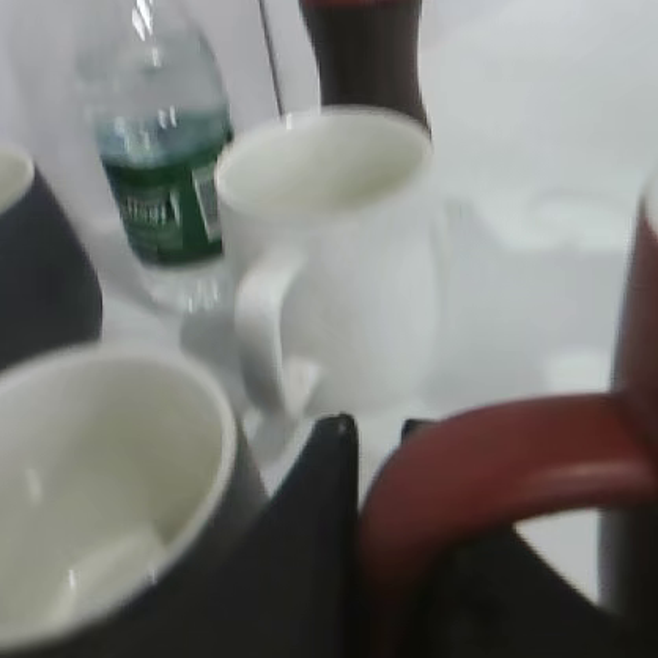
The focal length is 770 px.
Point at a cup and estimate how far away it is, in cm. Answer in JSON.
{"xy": [367, 241], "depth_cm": 26.0}
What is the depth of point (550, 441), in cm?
7.5
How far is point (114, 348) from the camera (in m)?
0.208
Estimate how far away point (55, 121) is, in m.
0.410
